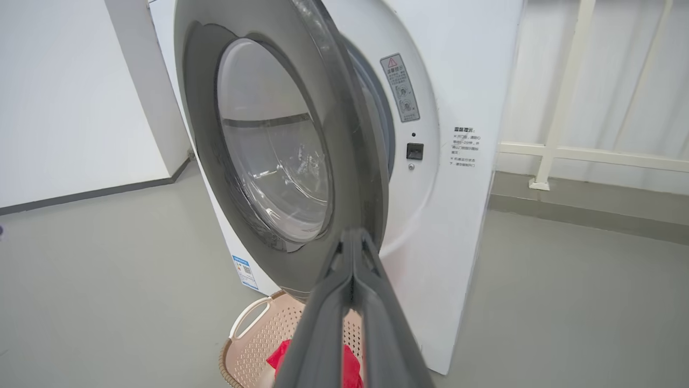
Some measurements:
Operator: Quick one: depth of the basket at (252, 345)? A rough figure will do.
Robot: ~551 millimeters
Operator: Quick one: depth of pixel (251, 360)? A rough figure will do.
Robot: ~543 millimeters
Operator: Quick one: depth of pixel (482, 263)? A rough figure will do.
Robot: ~836 millimeters
